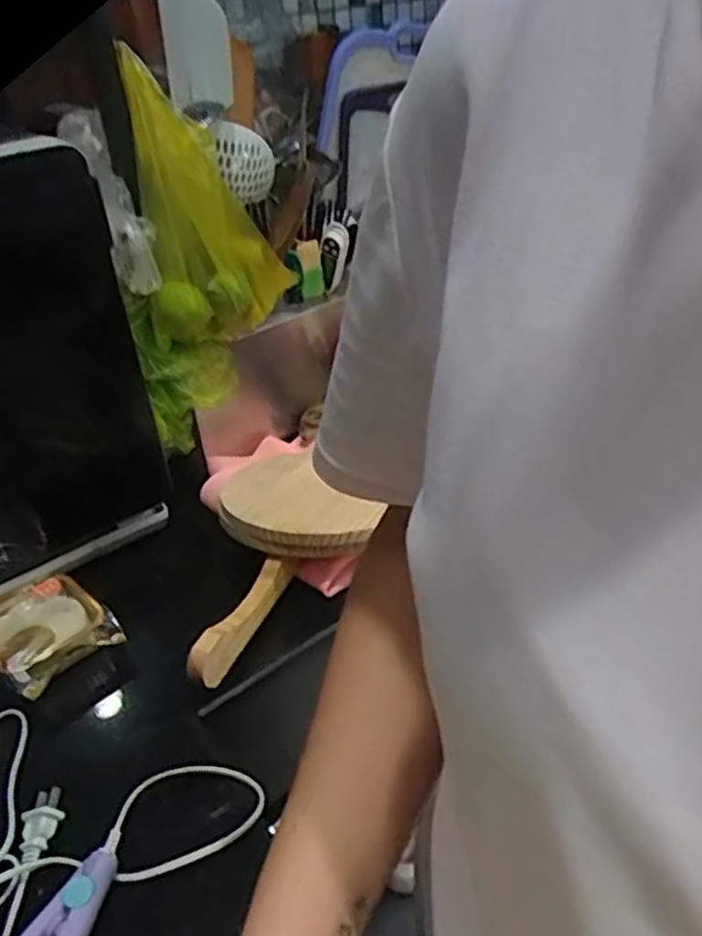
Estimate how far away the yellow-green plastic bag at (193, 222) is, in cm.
66.7
